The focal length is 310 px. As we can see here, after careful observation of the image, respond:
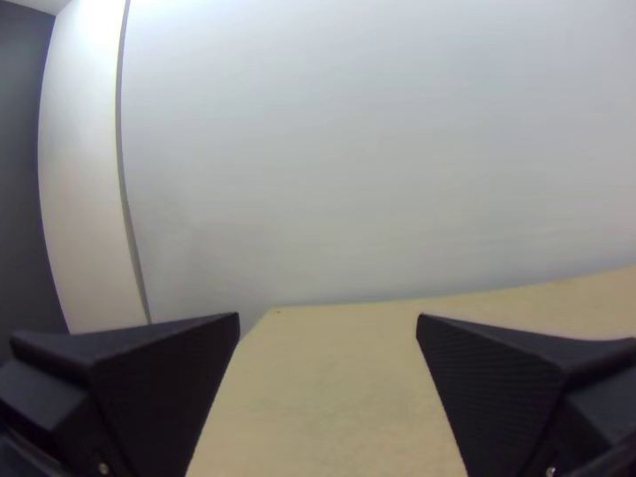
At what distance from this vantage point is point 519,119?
18.81 inches

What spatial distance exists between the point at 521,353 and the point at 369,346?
1.067 feet

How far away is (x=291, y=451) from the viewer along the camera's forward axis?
0.206 metres

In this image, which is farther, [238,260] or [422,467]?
[238,260]

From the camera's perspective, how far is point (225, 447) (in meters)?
0.213

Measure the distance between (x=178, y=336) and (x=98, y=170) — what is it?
0.862m

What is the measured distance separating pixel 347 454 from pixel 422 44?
64.1 cm

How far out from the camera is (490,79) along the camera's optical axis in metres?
0.471

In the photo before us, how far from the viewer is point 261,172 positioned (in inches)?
23.09

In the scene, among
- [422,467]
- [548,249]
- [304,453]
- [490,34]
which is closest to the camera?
[422,467]

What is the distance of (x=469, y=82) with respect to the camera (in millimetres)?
481

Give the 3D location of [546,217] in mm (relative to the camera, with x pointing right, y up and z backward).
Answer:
(474, 46, -505)

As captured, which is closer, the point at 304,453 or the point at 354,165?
the point at 304,453

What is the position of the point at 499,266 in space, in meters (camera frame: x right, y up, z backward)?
(0.368, -0.055, -0.540)

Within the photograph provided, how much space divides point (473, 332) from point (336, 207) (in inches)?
20.27

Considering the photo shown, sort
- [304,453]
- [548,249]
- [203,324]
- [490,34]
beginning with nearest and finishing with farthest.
[203,324]
[304,453]
[490,34]
[548,249]

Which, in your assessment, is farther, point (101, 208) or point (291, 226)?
point (101, 208)

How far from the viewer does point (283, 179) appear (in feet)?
1.912

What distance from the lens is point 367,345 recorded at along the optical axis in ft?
1.176

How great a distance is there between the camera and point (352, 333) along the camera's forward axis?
0.396 metres

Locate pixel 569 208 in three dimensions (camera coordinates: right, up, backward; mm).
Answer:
(539, 67, -489)

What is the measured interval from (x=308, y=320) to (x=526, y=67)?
2.154 ft

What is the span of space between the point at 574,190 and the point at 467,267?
312 mm
